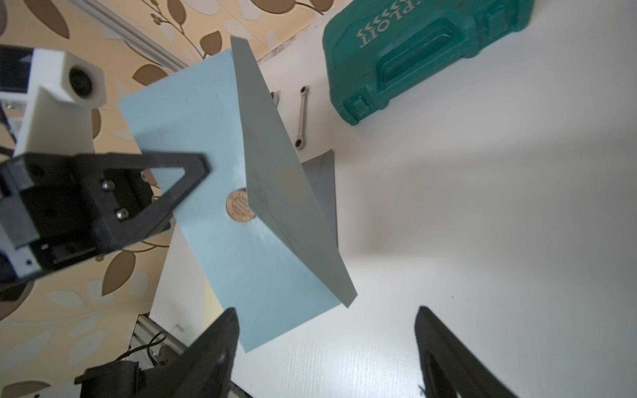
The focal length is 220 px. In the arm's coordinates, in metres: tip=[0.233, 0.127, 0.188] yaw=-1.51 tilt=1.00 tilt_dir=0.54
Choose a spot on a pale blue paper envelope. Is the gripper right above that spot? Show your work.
Pale blue paper envelope: pixel (270, 261)
Going straight down, the gripper lands at: (427, 305)
Gap right in the picture ≈ -0.096 m
Gap up in the picture ≈ 0.034 m
Picture right, in the arm's axes = (cos(yaw), sin(yaw)) = (cos(-1.51), sin(-1.51)) = (0.061, -0.998)
Picture up, in the arm's axes = (-sin(yaw), cos(yaw)) = (0.998, 0.061)
Move = gap right × picture right + gap up × picture up = -0.096 × (0.061, -0.998) + 0.034 × (0.998, 0.061) = (0.028, 0.098) m
New position = tip + move = (0.233, 0.127) + (0.028, 0.098) = (0.261, 0.225) m
Distance to move = √(0.028² + 0.098²) = 0.102 m
Lined up (within 0.02 m)? 0.102 ≥ 0.02, so no
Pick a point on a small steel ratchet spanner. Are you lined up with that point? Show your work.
Small steel ratchet spanner: pixel (302, 141)
Going straight down, the gripper lands at: (427, 305)
Gap right in the picture ≈ -0.182 m
Gap up in the picture ≈ 0.259 m
Picture right, in the arm's axes = (cos(yaw), sin(yaw)) = (cos(-1.51), sin(-1.51)) = (0.061, -0.998)
Picture up, in the arm's axes = (-sin(yaw), cos(yaw)) = (0.998, 0.061)
Move = gap right × picture right + gap up × picture up = -0.182 × (0.061, -0.998) + 0.259 × (0.998, 0.061) = (0.247, 0.197) m
New position = tip + move = (0.233, 0.127) + (0.247, 0.197) = (0.480, 0.324) m
Distance to move = √(0.247² + 0.197²) = 0.316 m
Lined up (within 0.02 m)? 0.316 ≥ 0.02, so no
